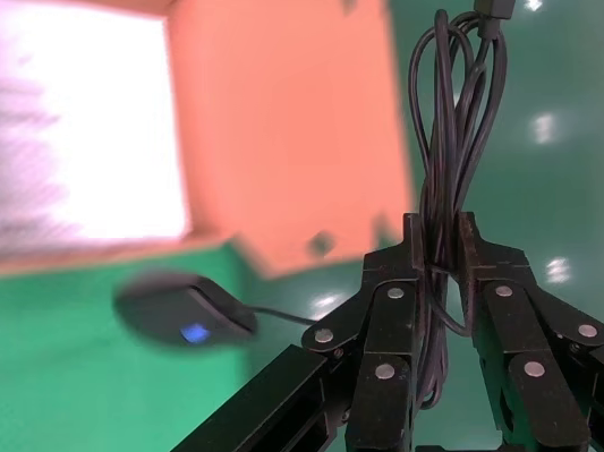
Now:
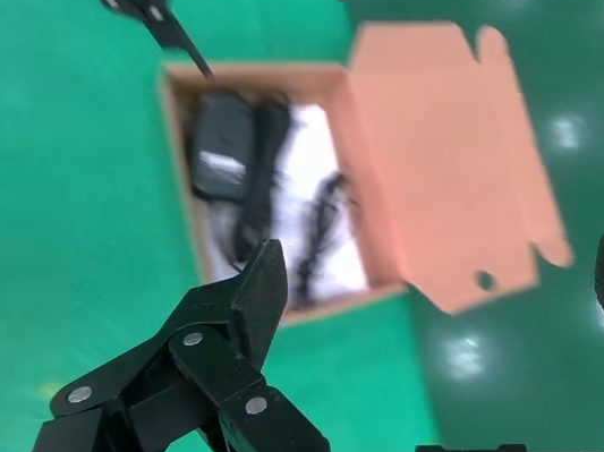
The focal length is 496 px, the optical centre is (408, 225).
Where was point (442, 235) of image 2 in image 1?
[282, 189]
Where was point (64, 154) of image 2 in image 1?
out of view
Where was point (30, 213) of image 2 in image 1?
out of view
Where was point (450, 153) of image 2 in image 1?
[306, 102]
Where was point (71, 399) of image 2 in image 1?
on the gripper
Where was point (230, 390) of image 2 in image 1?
on the gripper
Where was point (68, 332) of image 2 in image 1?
out of view
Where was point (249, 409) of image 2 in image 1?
on the gripper
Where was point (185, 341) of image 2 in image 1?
on the gripper
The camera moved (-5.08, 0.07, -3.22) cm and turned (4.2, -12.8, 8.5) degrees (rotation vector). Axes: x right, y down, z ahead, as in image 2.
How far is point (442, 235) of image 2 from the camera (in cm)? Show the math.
Match in image 1: (282, 189)
Lens distortion: small
Without the rotation = (282, 189) rotated by (-4.2, 12.8, -8.5) degrees = (394, 236)
Parallax in x = 394 - 442 = -48 px
Pixels from centre = 394 - 408 = -14 px
Depth = (focal length · move right - pixels from centre · move ahead) / parallax = (496 · (-5.08) - (-14) · (-3.22)) / (-48) = (-2519.68 - 45.08) / (-48) = -2564.76 / (-48) = 53.4 cm
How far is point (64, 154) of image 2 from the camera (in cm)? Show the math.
Match in image 1: out of view, so can't triangulate
Depth by eye ≈ 41.2 cm
